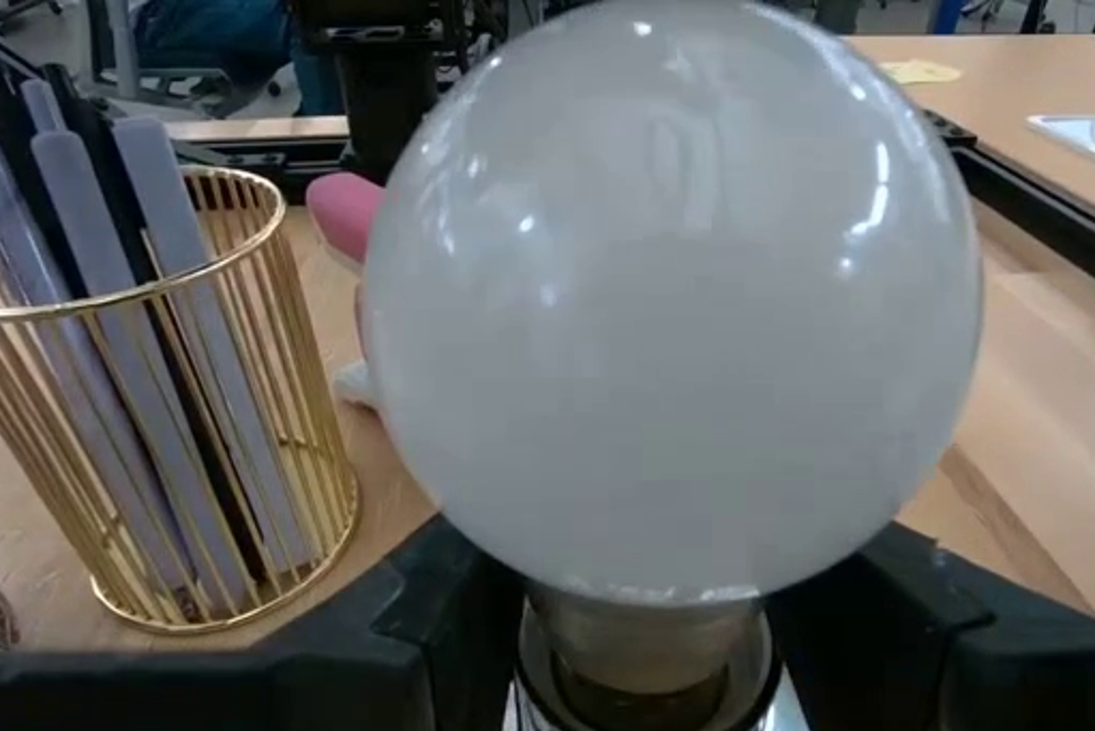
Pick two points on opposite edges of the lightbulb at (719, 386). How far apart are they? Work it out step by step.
Physical span ~ 5.0 cm
Opposite edges: (401, 160), (897, 512)
Span in the image = sqrt((897 - 401)**2 + (512 - 160)**2) = 608 px
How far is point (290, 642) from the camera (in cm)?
5.8
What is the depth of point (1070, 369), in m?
0.280
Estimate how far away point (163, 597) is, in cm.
18.1
